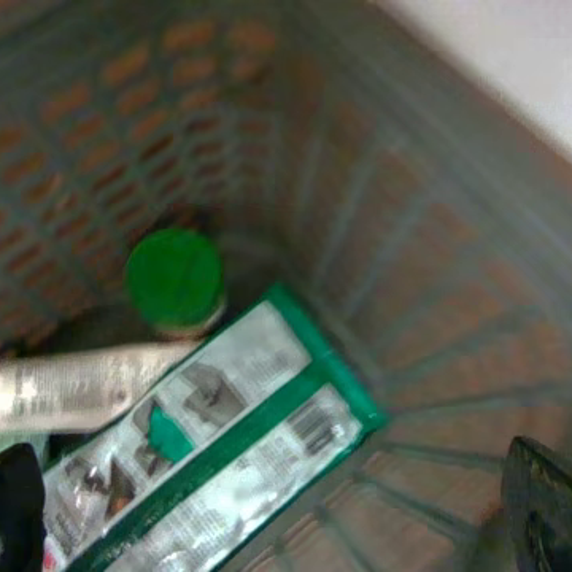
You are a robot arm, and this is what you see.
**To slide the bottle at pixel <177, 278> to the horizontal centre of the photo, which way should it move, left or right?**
right

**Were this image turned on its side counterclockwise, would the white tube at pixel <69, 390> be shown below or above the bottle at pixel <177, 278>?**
below

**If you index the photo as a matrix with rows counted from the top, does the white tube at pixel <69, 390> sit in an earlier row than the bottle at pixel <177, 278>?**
no

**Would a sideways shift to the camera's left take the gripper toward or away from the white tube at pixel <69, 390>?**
toward

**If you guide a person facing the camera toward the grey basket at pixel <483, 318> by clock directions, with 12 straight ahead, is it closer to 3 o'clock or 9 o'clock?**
9 o'clock

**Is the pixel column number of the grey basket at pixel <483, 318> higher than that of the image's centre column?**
yes

